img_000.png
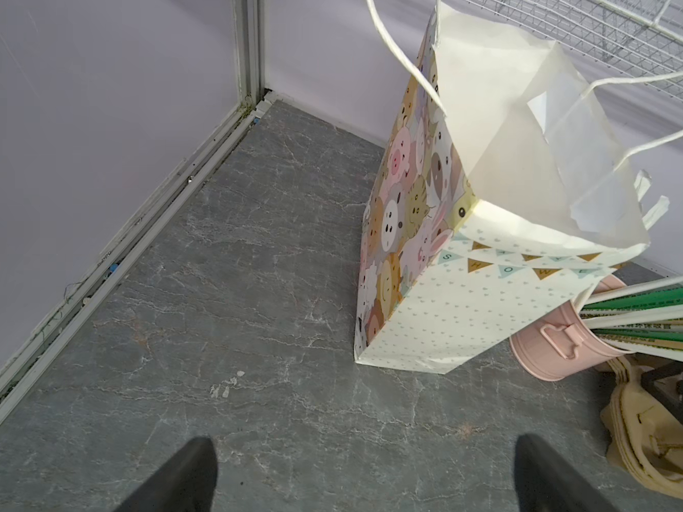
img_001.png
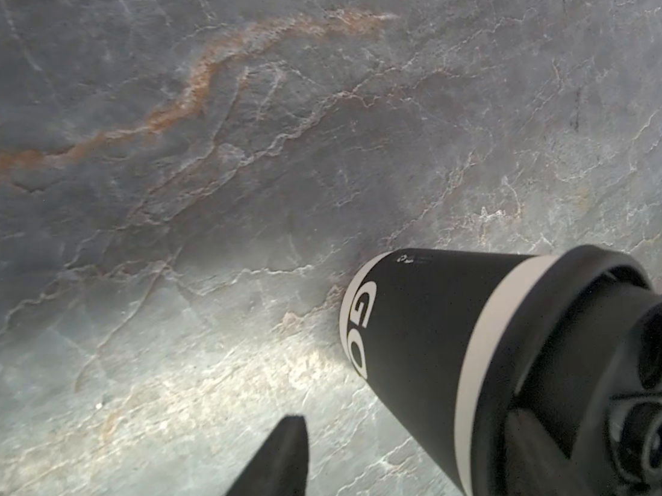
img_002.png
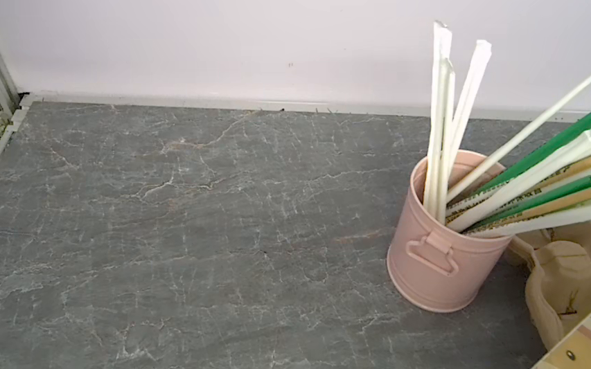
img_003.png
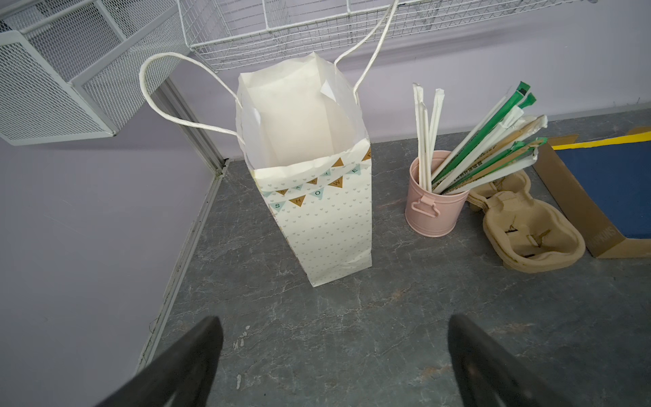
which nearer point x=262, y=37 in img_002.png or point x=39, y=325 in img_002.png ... Point x=39, y=325 in img_002.png
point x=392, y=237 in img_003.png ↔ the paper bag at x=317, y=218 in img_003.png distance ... 22 centimetres
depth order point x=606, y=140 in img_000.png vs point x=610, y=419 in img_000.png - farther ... Point x=610, y=419 in img_000.png
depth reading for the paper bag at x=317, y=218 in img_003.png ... 27 centimetres
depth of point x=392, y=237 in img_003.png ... 44 centimetres
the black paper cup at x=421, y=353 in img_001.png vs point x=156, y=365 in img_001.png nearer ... The black paper cup at x=421, y=353 in img_001.png
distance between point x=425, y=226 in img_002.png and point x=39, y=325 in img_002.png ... 36 centimetres
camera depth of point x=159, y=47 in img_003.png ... 34 centimetres
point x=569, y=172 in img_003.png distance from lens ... 38 centimetres
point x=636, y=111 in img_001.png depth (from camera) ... 29 centimetres
